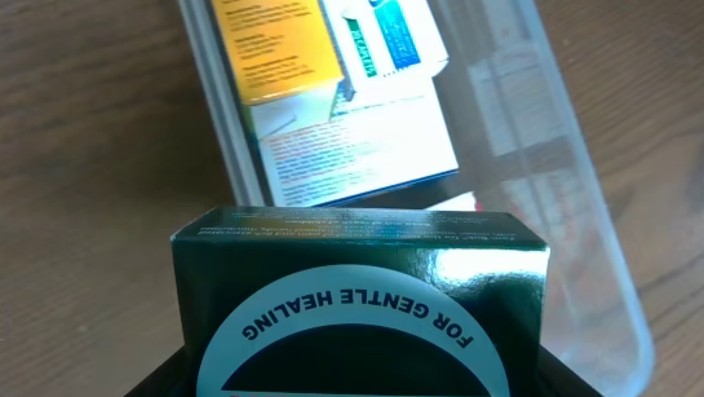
Q1. Which is nearer to us in this shot, point (162, 371) or point (355, 189)?
A1. point (162, 371)

Q2. Report the depth value at point (124, 71).
A2. 23.3 centimetres

Q3. I'd like the distance from the camera to point (563, 220).
A3. 27.0 centimetres

